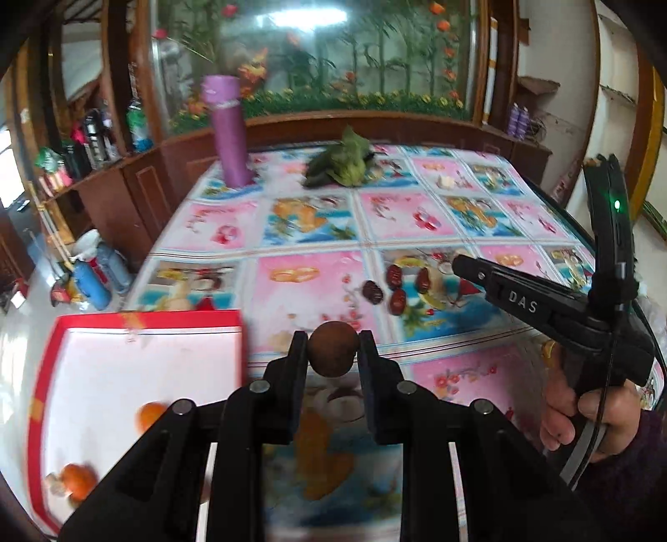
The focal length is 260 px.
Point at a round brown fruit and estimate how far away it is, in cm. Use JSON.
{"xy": [333, 349], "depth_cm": 10.8}
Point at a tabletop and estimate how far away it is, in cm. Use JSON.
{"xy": [316, 233], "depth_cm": 33.6}
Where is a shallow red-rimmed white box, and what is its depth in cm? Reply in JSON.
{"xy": [141, 321], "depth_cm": 19.4}
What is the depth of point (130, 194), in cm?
100.5
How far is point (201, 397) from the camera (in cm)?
17.3
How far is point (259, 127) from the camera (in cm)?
105.7
